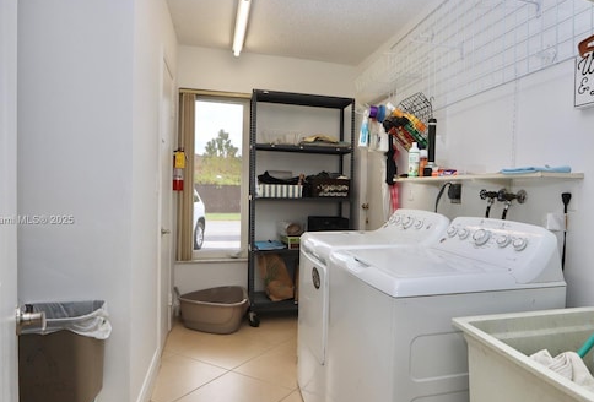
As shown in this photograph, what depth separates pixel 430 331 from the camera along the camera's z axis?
1116 millimetres

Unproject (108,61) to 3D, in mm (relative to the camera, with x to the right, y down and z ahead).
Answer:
(-786, -580, 1640)

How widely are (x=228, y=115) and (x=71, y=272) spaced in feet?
8.02

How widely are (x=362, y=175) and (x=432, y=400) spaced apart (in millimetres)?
2696

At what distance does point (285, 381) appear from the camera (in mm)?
2348

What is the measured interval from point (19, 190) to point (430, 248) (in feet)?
5.79

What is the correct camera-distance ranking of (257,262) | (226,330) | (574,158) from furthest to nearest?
(257,262) > (226,330) > (574,158)

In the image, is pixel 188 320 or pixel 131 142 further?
pixel 188 320

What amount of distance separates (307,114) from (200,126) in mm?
1040

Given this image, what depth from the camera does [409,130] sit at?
243cm

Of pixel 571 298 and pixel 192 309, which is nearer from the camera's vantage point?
pixel 571 298

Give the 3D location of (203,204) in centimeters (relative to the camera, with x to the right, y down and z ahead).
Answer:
(-90, 4, 367)

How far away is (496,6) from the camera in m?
1.91

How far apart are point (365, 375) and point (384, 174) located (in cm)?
184

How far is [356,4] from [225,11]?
96cm

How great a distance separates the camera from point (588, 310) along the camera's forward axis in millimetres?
1173

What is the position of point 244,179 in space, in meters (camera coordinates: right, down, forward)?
(-0.51, -0.21, 3.74)

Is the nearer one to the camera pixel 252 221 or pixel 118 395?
pixel 118 395

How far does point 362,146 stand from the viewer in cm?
271

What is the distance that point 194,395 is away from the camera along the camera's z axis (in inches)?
85.6

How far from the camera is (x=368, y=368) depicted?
1.22 metres

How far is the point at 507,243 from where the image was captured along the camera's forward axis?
4.58 ft

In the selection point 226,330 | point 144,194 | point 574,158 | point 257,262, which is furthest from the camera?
point 257,262
